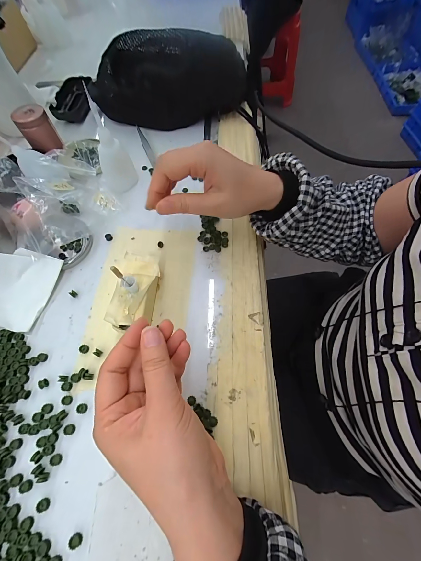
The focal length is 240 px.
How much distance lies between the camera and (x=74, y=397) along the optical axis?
0.23m

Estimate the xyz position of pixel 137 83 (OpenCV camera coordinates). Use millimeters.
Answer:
(-110, -300, 365)

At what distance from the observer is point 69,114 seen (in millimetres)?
408

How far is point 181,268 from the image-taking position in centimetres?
29.5

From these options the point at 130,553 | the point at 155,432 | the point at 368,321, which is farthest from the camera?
the point at 368,321

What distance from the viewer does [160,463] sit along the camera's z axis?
0.14 meters

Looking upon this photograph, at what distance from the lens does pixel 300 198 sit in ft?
0.82

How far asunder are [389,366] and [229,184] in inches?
8.62

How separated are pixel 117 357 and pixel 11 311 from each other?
0.577 ft

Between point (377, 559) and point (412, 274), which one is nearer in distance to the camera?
point (412, 274)

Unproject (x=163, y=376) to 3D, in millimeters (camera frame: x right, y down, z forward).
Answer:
(-32, 65, 163)

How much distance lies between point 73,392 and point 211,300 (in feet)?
0.55

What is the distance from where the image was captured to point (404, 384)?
0.639ft

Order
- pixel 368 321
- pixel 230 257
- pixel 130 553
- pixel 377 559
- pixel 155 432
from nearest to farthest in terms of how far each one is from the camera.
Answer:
pixel 155 432, pixel 130 553, pixel 368 321, pixel 230 257, pixel 377 559

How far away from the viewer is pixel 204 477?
0.456ft

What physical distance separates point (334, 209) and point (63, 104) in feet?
1.62

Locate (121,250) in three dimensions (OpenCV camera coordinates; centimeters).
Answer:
(-11.4, -3.9, 31.0)

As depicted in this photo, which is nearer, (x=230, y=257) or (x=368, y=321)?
(x=368, y=321)

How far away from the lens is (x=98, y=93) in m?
0.39

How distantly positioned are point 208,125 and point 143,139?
0.12m

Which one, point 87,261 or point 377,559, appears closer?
point 87,261

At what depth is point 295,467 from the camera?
1.208 feet

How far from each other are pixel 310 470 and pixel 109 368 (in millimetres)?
366
